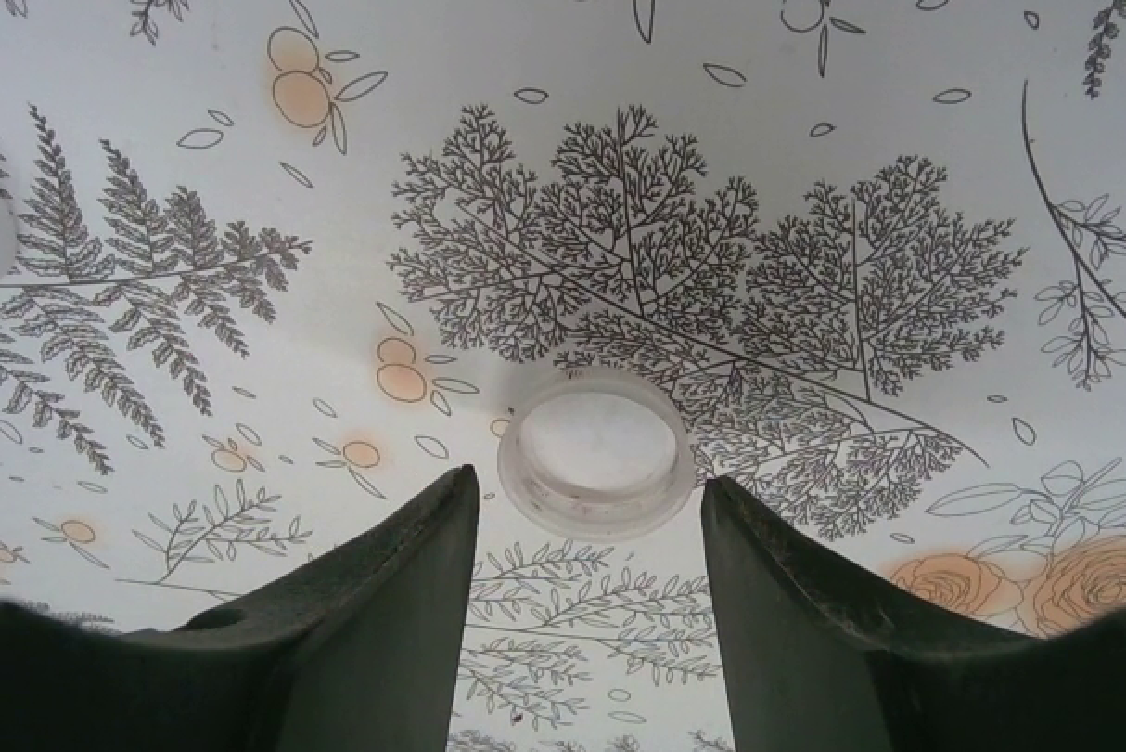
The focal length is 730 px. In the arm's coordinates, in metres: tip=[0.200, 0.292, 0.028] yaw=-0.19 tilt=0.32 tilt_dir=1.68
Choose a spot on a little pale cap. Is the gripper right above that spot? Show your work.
Little pale cap: at (596, 457)
Going straight down, the gripper lands at: (597, 437)
Offset right in the picture ≈ -0.001 m
Offset up in the picture ≈ -0.006 m
Picture right, in the arm's axes = (cos(yaw), sin(yaw)) = (cos(-0.19), sin(-0.19)) = (0.982, -0.189)
Picture up, in the arm's axes = (-sin(yaw), cos(yaw)) = (0.189, 0.982)
Move = offset right × picture right + offset up × picture up = -0.001 × (0.982, -0.189) + (-0.006) × (0.189, 0.982) = (-0.002, -0.006) m
Target = tip + move = (0.200, 0.292) + (-0.002, -0.006) = (0.198, 0.286) m
Length of the move = √((-0.002)² + (-0.006)²) = 0.006 m
Lined up (within 0.02 m)? 0.006 < 0.02, so yes
